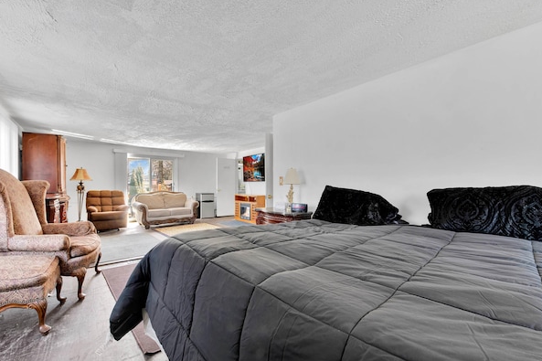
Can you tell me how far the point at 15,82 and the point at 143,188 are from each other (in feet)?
17.0

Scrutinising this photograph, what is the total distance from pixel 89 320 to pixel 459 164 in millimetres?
3366

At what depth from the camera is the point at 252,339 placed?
774 millimetres

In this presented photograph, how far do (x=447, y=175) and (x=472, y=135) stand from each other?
376mm

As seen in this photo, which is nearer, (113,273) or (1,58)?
(1,58)

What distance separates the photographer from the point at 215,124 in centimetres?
467

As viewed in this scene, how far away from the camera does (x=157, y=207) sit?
652 cm

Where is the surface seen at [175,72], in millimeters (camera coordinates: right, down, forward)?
(-970, -1087, 2538)

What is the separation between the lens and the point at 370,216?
2.34m

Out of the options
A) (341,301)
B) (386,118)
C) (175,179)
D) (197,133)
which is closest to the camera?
(341,301)

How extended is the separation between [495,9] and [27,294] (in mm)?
3767

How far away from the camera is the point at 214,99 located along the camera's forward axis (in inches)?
131

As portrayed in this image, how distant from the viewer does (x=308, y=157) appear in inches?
142

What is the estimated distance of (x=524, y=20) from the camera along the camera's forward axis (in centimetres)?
183

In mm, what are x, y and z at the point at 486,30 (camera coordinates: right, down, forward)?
(1657, -1150, 1941)

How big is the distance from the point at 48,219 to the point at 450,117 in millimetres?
5151

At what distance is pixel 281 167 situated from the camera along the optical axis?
4.07m

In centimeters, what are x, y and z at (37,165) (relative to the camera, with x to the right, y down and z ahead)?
(-389, -24, 415)

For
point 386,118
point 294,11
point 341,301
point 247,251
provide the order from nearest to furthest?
point 341,301, point 247,251, point 294,11, point 386,118

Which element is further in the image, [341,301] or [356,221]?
[356,221]

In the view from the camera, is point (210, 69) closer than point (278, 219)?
Yes

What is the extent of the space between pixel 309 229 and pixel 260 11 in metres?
1.55

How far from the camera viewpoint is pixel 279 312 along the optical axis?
75 centimetres
